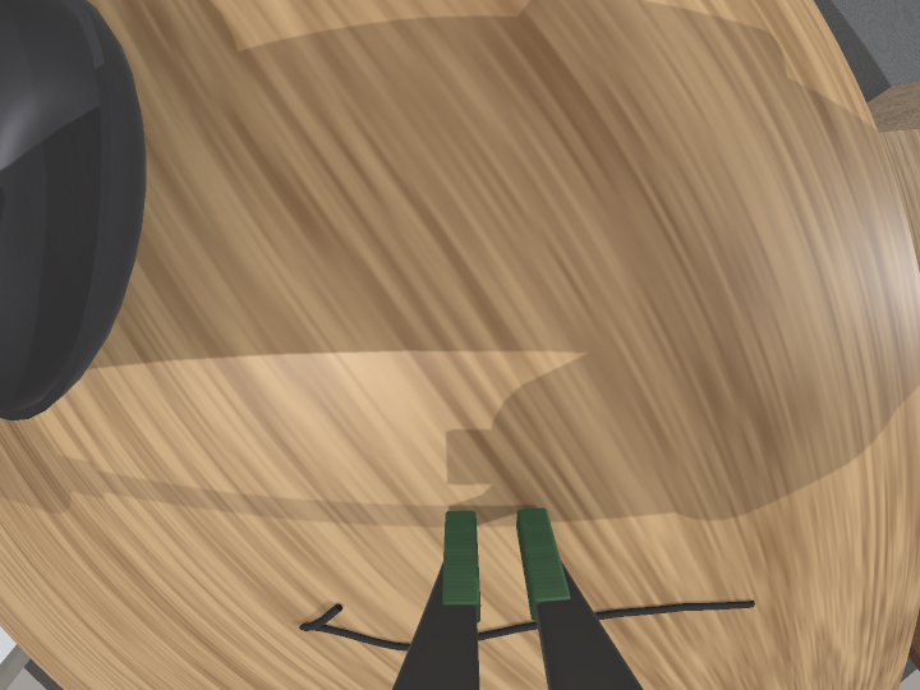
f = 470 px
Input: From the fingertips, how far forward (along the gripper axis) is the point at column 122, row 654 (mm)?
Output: That'd be 7 millimeters.
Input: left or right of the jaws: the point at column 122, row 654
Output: Easy: left.
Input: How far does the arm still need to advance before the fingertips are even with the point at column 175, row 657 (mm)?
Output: Around 6 millimeters to go.
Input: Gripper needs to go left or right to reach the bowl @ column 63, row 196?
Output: Left, judging by the image.
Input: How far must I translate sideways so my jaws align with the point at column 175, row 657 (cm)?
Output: About 16.3 centimeters to the left, I think.
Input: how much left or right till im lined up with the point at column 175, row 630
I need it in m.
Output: 0.150 meters to the left, roughly.
